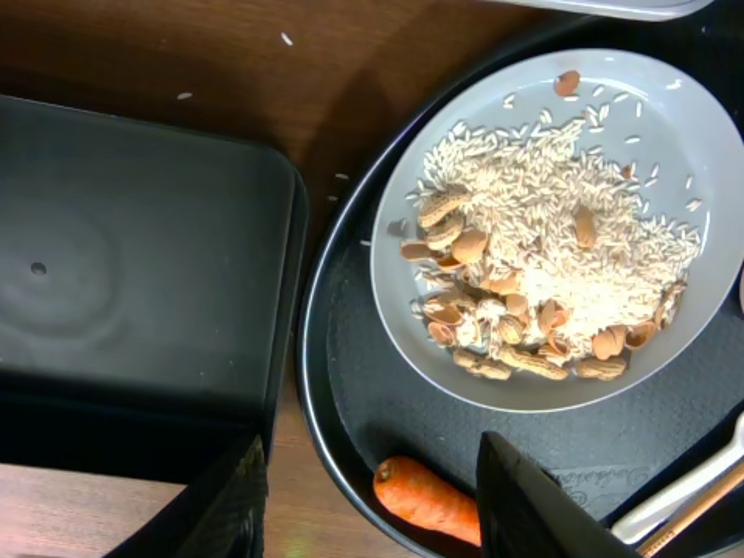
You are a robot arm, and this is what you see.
(1) When the shallow black tray at (92,233) is dragged toward the photo's centre, which side of it leads, right or left?
A) right
B) left
Solution: A
(2) Relative to the white plate at (682,126), is the camera's pointing error a rightward one?
A) no
B) yes
Solution: A
